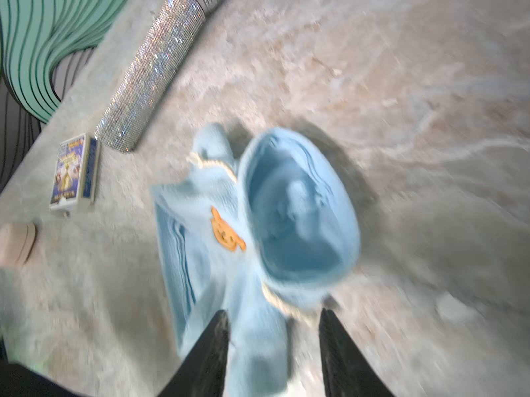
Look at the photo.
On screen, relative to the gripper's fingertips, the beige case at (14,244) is higher.
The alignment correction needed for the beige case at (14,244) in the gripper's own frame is 347 mm to the left and 104 mm down.
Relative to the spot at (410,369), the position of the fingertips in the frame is higher.
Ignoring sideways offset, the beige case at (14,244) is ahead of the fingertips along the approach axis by 184 mm.
